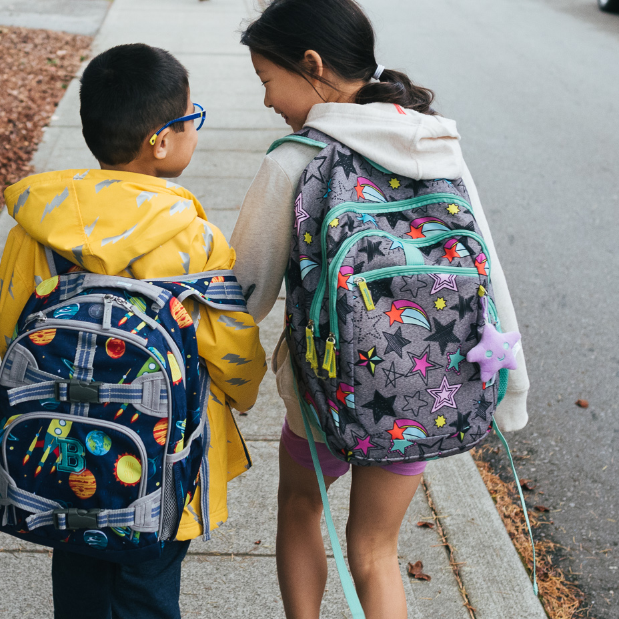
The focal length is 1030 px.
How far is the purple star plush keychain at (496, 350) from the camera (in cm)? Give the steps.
Edges: (518, 331), (485, 385)
Real span ≈ 12.7 cm
Apparent span = √((518 - 485)² + (385 - 331)²) = 63 px
Depth = focal length · real span / apparent span = 1030 · 12.7 / 63 = 207.6 cm
